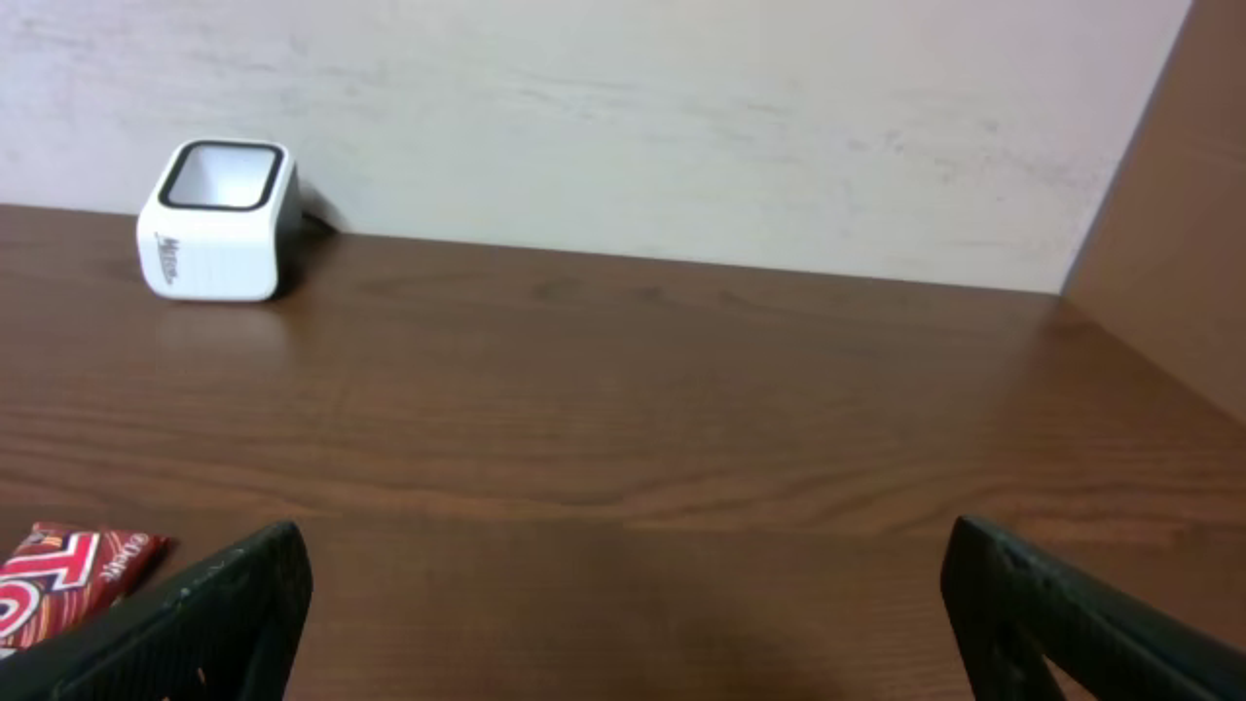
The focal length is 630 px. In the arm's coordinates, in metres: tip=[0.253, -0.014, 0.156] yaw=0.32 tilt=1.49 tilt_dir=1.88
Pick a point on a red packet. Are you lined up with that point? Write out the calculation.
Red packet: at (71, 571)
Going straight down, the gripper lands: below the image
Gap right in the image: about -0.200 m
Gap up in the image: about 0.101 m
Image right, in the arm's axes = (cos(yaw), sin(yaw)) = (cos(0.32), sin(0.32)) = (0.949, 0.315)
Image up, in the arm's axes = (-sin(yaw), cos(yaw)) = (-0.315, 0.949)
Move = gap right * image right + gap up * image up = -0.200 * (0.949, 0.315) + 0.101 * (-0.315, 0.949) = (-0.222, 0.033) m
New position = tip + move = (0.253, -0.014) + (-0.222, 0.033) = (0.031, 0.019) m
Length of the move = sqrt((-0.222)^2 + 0.033^2) = 0.224 m
Lined up (within 0.02 m)? 0.224 >= 0.02, so no
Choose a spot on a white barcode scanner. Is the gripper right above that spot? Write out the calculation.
White barcode scanner: at (222, 211)
Going straight down, the gripper lands: below the image
Gap right in the image: about -0.265 m
Gap up in the image: about 0.349 m
Image right, in the arm's axes = (cos(yaw), sin(yaw)) = (cos(0.32), sin(0.32)) = (0.949, 0.315)
Image up, in the arm's axes = (-sin(yaw), cos(yaw)) = (-0.315, 0.949)
Move = gap right * image right + gap up * image up = -0.265 * (0.949, 0.315) + 0.349 * (-0.315, 0.949) = (-0.361, 0.248) m
New position = tip + move = (0.253, -0.014) + (-0.361, 0.248) = (-0.108, 0.234) m
Length of the move = sqrt((-0.361)^2 + 0.248^2) = 0.438 m
Lined up (within 0.02 m)? 0.438 >= 0.02, so no
